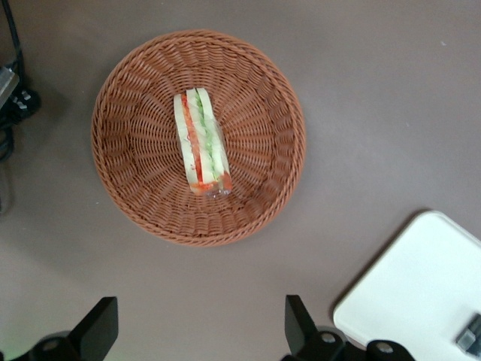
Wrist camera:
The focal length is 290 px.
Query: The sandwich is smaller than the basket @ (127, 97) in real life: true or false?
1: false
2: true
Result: 2: true
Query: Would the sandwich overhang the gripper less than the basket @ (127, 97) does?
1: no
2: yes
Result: 2: yes
